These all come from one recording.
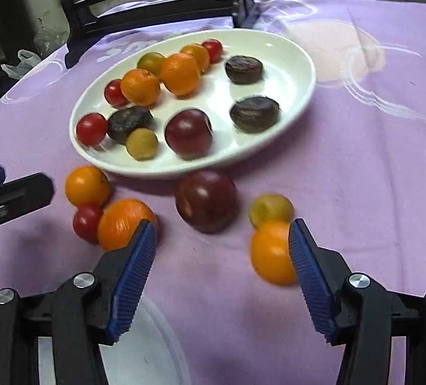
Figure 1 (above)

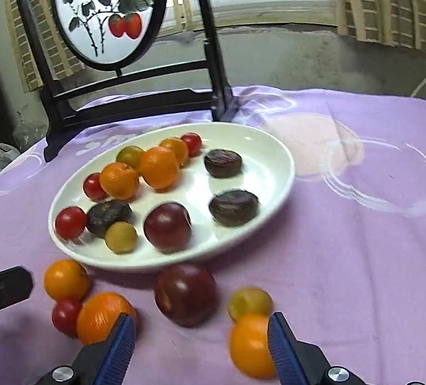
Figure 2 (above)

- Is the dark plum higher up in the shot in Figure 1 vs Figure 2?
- Yes
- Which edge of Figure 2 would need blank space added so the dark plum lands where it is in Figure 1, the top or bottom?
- Bottom
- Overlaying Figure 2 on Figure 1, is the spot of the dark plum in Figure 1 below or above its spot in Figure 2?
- Above
